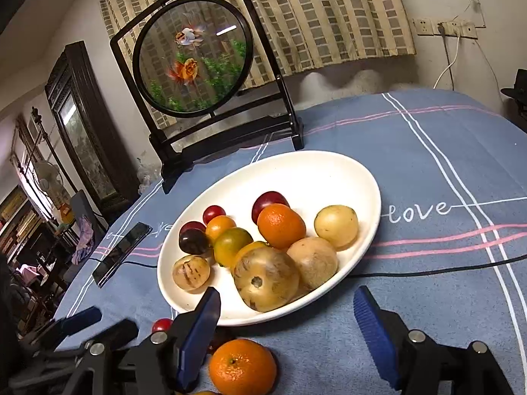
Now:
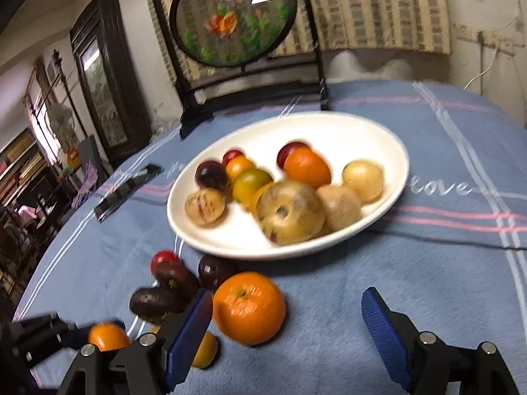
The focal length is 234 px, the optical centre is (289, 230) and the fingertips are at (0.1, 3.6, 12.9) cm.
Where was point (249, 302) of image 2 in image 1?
[239, 368]
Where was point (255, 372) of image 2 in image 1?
out of view
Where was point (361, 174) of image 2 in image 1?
[332, 223]
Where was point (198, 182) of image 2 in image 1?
[182, 249]
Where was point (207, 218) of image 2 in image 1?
[194, 284]
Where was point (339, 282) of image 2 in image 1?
[324, 334]
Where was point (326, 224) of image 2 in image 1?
[302, 283]
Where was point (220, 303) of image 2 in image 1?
[214, 373]
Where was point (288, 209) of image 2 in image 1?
[262, 279]
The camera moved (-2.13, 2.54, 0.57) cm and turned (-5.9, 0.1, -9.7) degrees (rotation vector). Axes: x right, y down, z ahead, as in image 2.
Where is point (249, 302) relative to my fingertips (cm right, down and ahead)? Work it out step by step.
In image 1: (239, 368)
Lens distortion: too large to triangulate
Depth by eye ≈ 12.4 cm
Right of the camera ≈ -2.2 cm
Down from the camera ≈ 4.0 cm
From the fingertips = (right, down, depth) - fingertips = (-2.2, 4.0, 12.4) - (0.1, 3.6, 12.9) = (-2.3, 0.4, -0.5) cm
Would closing now pinch that exact spot? maybe
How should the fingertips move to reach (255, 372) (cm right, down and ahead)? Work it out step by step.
In image 1: out of view, so can't triangulate
Depth by eye ≈ 12.3 cm
Right of the camera ≈ -2.1 cm
Down from the camera ≈ 8.7 cm
From the fingertips = (right, down, depth) - fingertips = (-2.1, 8.7, 12.3) - (0.1, 3.6, 12.9) = (-2.2, 5.1, -0.6) cm
Would closing now pinch that exact spot? no
